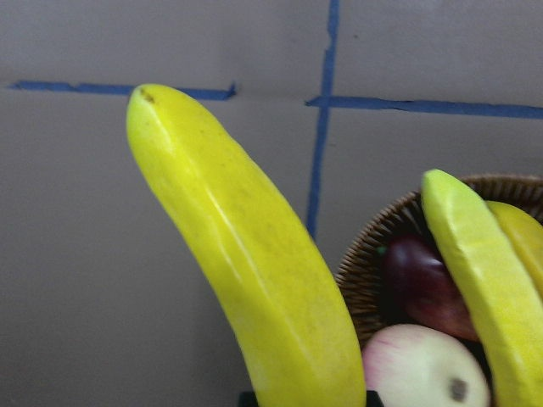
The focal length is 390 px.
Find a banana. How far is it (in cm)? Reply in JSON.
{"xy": [260, 262], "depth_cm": 12.2}
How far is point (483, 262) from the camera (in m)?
0.24
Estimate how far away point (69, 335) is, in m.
0.41
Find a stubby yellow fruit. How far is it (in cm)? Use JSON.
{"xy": [521, 228], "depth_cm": 25.4}
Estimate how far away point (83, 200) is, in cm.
40.6
